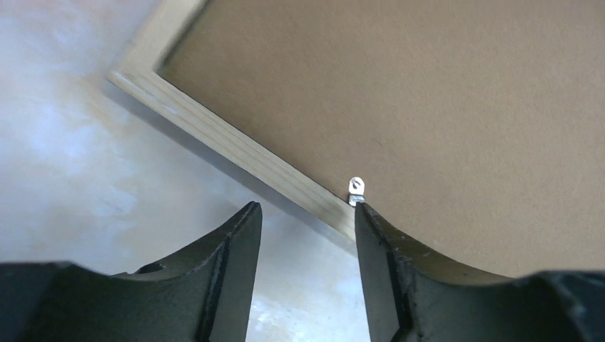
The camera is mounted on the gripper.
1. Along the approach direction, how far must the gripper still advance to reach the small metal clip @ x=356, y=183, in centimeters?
2.4 cm or so.
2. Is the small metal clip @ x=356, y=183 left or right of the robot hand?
right
